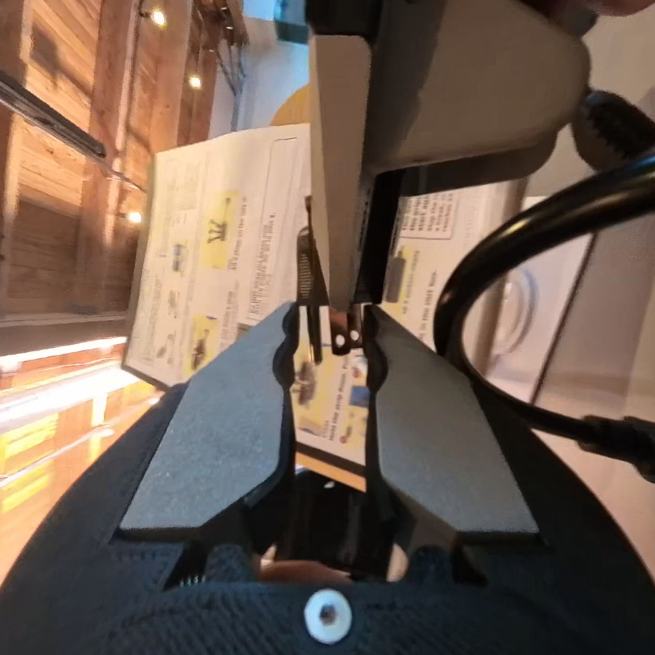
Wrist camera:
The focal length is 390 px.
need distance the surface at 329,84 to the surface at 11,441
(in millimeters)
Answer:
Best guess: 4382 mm.
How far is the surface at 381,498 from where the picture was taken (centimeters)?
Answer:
It's about 7.0 cm away.
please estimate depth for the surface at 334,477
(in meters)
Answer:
The depth is 0.332 m.
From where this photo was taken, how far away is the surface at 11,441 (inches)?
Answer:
It's about 132.5 in away.
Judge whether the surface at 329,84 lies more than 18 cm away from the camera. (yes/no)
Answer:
No.
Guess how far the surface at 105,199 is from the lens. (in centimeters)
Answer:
Somewhere near 394.5 cm.
